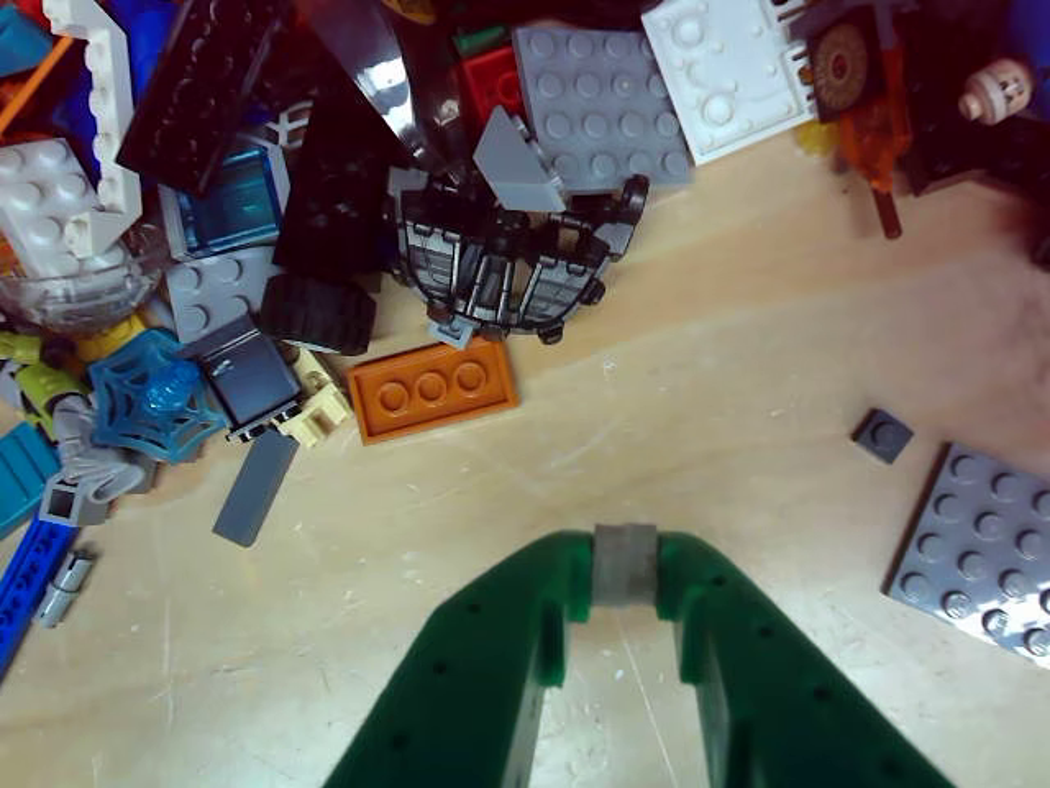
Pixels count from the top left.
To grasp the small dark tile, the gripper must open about 1.1 centimeters.
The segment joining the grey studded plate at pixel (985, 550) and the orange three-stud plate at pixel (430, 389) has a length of 14.0 centimeters.
